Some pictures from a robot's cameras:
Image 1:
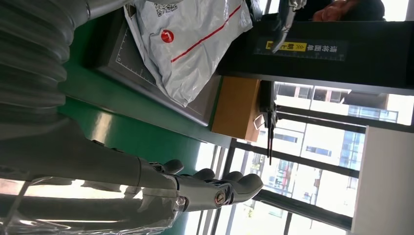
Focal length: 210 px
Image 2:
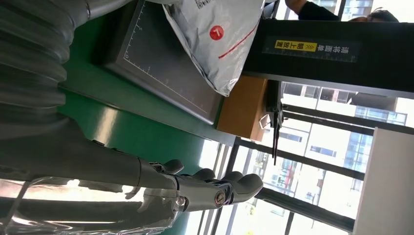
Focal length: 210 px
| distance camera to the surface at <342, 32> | 0.468 meters |
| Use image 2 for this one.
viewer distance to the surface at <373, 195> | 1.868 meters |
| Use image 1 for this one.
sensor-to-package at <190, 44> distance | 0.350 meters |
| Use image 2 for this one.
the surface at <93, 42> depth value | 0.265 meters |
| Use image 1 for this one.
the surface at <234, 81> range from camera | 0.687 meters |
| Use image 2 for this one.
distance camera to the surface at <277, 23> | 0.533 meters |
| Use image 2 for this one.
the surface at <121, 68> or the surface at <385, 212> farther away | the surface at <385, 212> |
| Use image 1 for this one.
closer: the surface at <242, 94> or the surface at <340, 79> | the surface at <340, 79> |
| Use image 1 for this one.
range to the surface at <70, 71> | 0.258 meters |
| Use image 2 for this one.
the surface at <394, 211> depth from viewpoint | 1.792 meters |
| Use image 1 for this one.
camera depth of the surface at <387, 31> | 0.436 meters |
